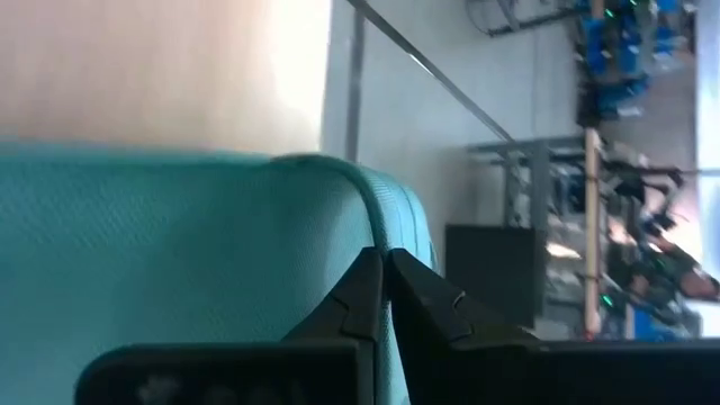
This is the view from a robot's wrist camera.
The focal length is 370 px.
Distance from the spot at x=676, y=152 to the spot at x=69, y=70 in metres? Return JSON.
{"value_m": 6.25}
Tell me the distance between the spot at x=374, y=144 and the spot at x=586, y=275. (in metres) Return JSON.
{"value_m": 1.55}
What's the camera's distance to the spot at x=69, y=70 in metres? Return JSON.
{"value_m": 0.10}
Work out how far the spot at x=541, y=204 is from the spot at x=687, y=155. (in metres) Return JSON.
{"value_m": 3.77}
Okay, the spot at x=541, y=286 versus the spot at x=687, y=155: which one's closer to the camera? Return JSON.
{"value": "spot at x=541, y=286"}
